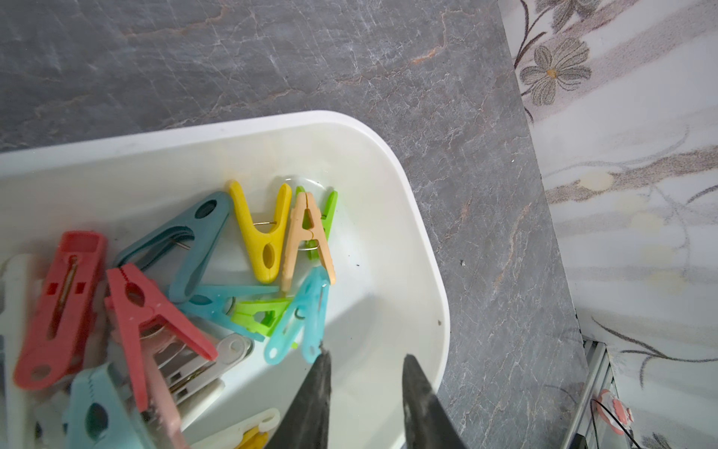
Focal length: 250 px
Query: Swiping the teal clothespin located at (205,304) toward the gripper: left or right, from the camera's view?
Result: right
Query: Which word, left or right, makes 'the teal clothespin located at (205,304) is not to the ___ of the gripper' false from the camera's view?
Result: left
Query: If the gripper must move toward the yellow clothespin located at (263,244), should it shift left or right in this view?
Result: left
